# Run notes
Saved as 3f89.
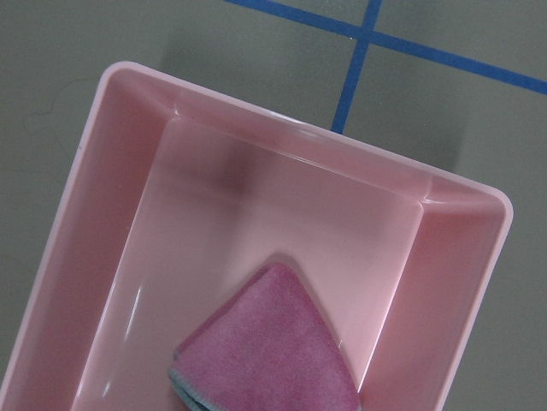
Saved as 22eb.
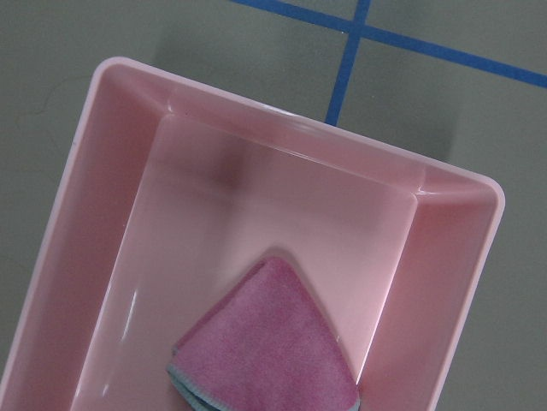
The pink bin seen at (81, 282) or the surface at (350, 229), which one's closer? The pink bin seen at (81, 282).
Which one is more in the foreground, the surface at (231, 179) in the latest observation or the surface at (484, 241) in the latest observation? The surface at (484, 241) in the latest observation.
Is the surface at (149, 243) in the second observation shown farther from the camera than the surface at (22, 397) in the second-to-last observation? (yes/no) Yes.
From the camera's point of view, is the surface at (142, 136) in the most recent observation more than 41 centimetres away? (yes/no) No.
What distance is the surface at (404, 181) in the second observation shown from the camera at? About 29.8 centimetres.
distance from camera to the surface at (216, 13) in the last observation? About 32.0 centimetres.
